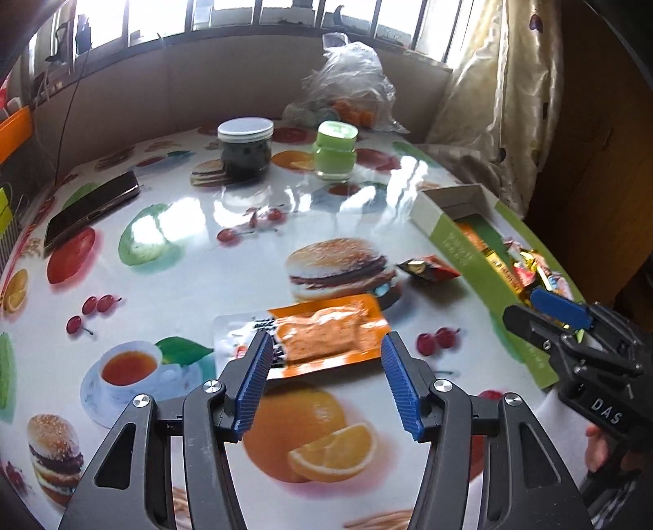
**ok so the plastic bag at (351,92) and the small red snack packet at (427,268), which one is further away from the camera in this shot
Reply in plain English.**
For the plastic bag at (351,92) versus the small red snack packet at (427,268), the deeper object is the plastic bag.

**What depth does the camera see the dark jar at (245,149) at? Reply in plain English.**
From the viewpoint of this photo, the dark jar at (245,149) is 26.2 cm away.

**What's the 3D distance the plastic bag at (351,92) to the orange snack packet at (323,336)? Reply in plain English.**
As the crow flies, the plastic bag at (351,92) to the orange snack packet at (323,336) is 43.0 cm.

